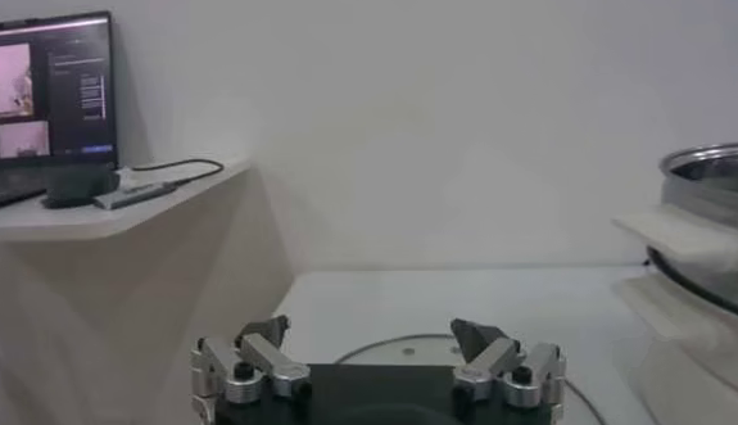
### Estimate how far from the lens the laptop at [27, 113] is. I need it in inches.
27.1 in

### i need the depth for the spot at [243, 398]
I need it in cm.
14.2 cm

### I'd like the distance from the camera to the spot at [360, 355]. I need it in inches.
19.3 in

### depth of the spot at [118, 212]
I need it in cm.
41.1 cm

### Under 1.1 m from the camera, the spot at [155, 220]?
yes

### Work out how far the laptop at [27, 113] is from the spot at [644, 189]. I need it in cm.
99.2 cm

